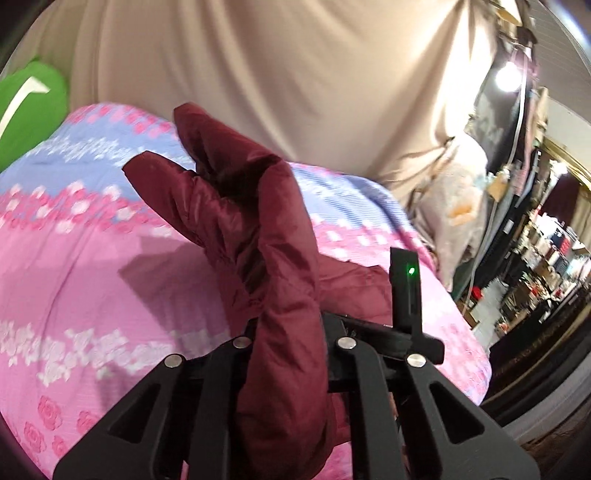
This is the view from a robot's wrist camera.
How far back from the spot at (161, 371) is the spot at (392, 82) along the optical axis? [centimetres] No need to be exact. Leave out the unit.
=> 52
So how much further back is the spot at (441, 116) than the spot at (407, 60), then? [centimetres] No need to be exact. Leave out the unit.
=> 16
Of the spot at (386, 156) and the wide beige cloth backdrop near (281, 74), which is a longer way from the camera?
=> spot at (386, 156)
the spot at (175, 80) or the spot at (134, 205) nearer to camera
=> spot at (134, 205)
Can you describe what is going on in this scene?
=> A black two-jawed gripper is holding a bunched-up maroon garment above a bed or padded surface covered in pink and blue floral fabric. A large beige cloth hangs behind it, with part of a green object at the left. On the right, clothes hang near a bright light, and a cluttered area is visible in the background.
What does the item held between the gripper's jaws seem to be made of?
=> It seems to be made of a smooth, slightly shiny synthetic fabric, such as nylon or polyester.
